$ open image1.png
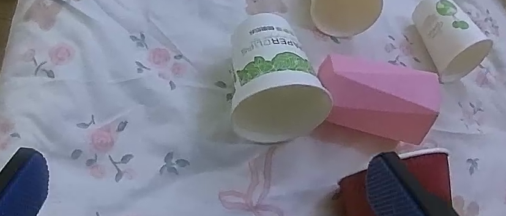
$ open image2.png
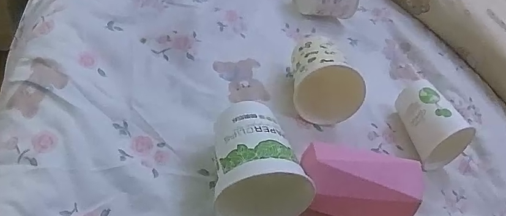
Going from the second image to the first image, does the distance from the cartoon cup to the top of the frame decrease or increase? Decrease.
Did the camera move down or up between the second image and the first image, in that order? Down.
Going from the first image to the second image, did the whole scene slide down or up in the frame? Down.
